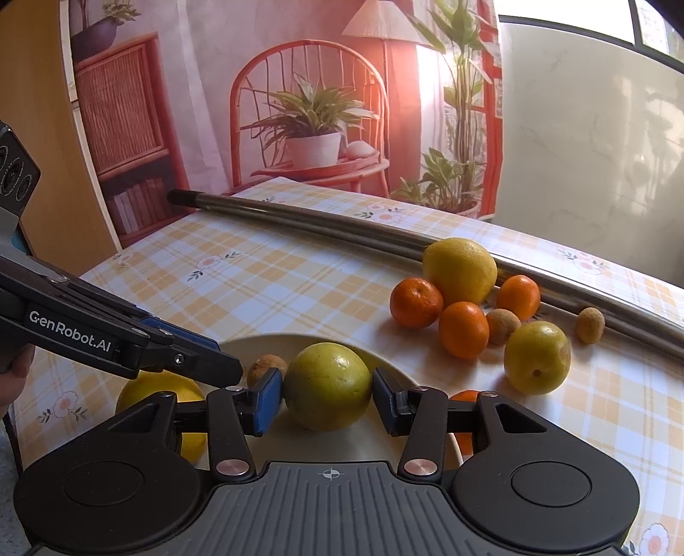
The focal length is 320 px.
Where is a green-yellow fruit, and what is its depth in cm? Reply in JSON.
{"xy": [326, 385], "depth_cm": 12.2}
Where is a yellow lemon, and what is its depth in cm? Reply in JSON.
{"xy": [148, 383], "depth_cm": 14.0}
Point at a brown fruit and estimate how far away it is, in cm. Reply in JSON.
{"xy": [590, 325], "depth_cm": 18.3}
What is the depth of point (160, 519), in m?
0.04
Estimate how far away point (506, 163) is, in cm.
103.2
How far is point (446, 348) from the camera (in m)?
0.21
